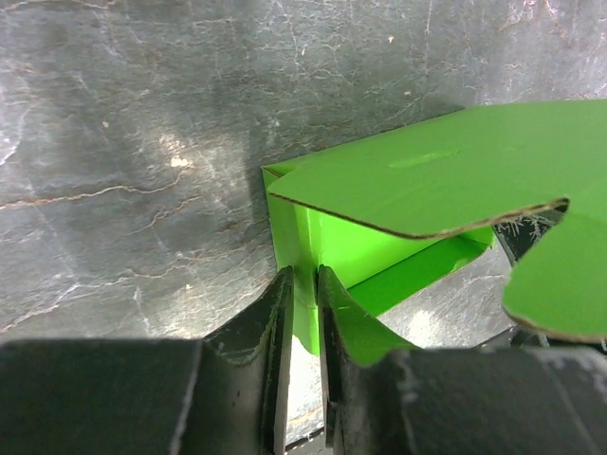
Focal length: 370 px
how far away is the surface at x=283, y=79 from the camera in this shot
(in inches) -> 5.3 in.
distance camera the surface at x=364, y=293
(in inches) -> 7.6 in.
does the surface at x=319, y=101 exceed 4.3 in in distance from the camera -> Yes.
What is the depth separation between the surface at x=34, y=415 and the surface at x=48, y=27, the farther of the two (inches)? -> 2.5 in.
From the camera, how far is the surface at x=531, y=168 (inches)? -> 3.8 in.
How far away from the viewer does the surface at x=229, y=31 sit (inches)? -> 4.7 in.
